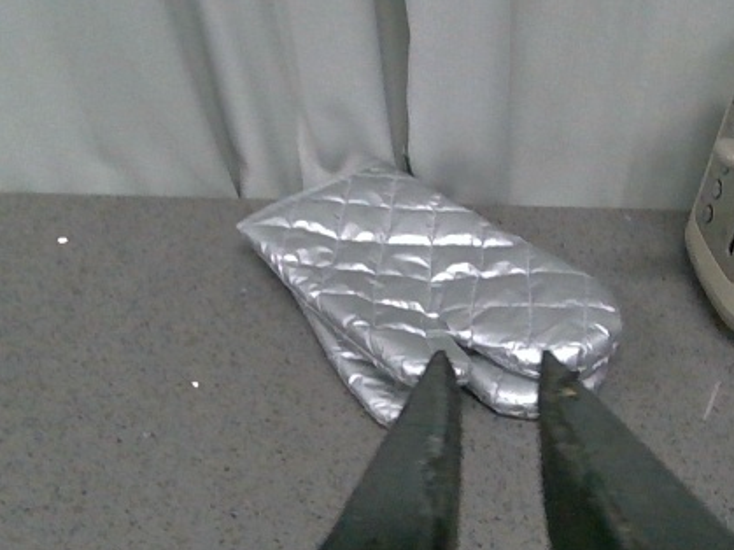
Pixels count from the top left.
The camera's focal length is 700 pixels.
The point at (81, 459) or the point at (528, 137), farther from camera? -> point at (528, 137)
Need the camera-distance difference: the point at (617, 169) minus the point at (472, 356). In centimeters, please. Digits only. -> 14.8
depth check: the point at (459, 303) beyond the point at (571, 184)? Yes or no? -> no
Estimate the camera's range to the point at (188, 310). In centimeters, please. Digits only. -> 51.6
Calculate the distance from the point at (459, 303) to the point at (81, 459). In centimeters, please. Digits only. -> 24.5
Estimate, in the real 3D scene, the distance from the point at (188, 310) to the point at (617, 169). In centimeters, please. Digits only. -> 37.5
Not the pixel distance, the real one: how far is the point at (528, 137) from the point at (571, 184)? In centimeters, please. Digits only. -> 6.4
